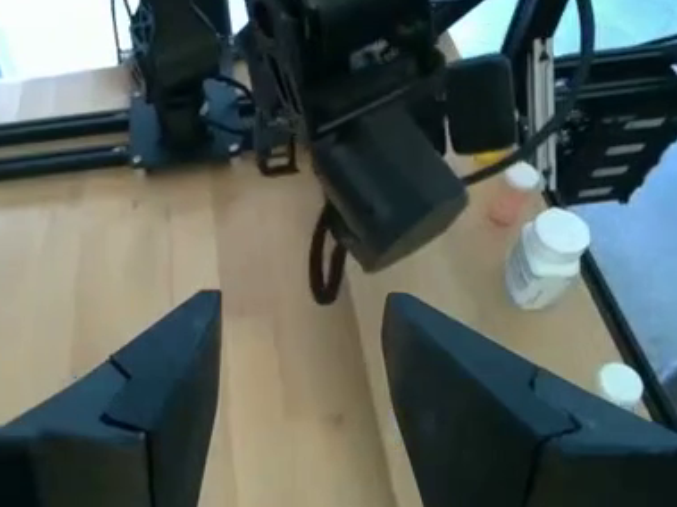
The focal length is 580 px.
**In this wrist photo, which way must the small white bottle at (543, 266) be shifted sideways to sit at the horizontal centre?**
Left

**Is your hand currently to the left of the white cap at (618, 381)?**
Yes

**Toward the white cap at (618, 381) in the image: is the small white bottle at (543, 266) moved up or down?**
Down

